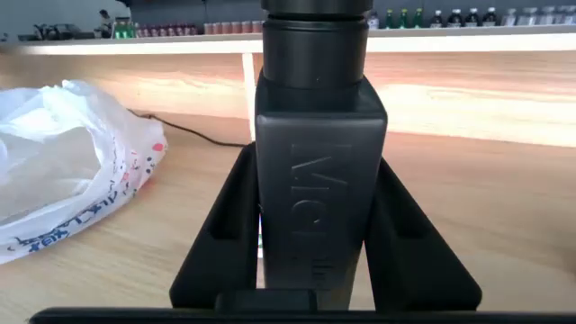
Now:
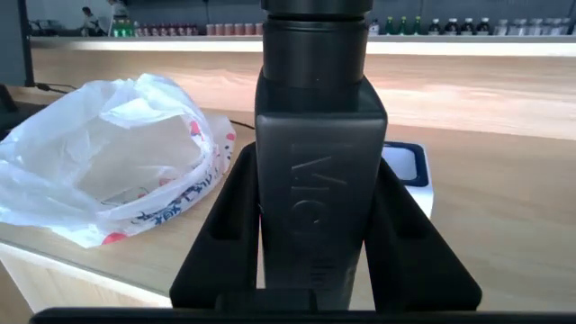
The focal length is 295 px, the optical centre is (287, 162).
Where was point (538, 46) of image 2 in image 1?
[492, 40]
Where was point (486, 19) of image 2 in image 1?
[492, 9]
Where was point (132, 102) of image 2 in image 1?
[33, 112]
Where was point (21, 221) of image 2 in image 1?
out of view
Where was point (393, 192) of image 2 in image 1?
on the gripper
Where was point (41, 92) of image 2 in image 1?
hidden
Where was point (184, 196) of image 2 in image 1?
[75, 218]
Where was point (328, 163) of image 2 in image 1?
on the gripper
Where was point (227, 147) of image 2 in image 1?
[149, 158]
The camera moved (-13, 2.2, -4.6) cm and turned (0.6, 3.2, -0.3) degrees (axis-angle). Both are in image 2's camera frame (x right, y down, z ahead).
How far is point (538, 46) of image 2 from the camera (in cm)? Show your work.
Match in image 1: (492, 40)
Lens distortion: small
Corrected for the turn = (492, 40) rotated by (-0.6, -3.2, 0.3) degrees = (468, 49)
Shift in x = 468 - 538 = -70 px
Pixels from centre = 468 - 287 = 181 px
Depth = (focal length * move right - pixels from centre * move ahead) / shift = (295 * (-13) - 181 * (-4.6)) / (-70) = (-3835 - (-832.6)) / (-70) = -3002.4 / (-70) = 42.9 cm
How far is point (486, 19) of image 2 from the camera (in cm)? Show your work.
Match in image 1: (492, 9)
Lens distortion: small
Corrected for the turn = (492, 9) rotated by (-0.6, -3.2, 0.3) degrees = (468, 19)
Shift in x = 468 - 486 = -18 px
Pixels from centre = 468 - 287 = 181 px
Depth = (focal length * move right - pixels from centre * move ahead) / shift = (295 * (-13) - 181 * (-4.6)) / (-18) = (-3835 - (-832.6)) / (-18) = -3002.4 / (-18) = 166.8 cm
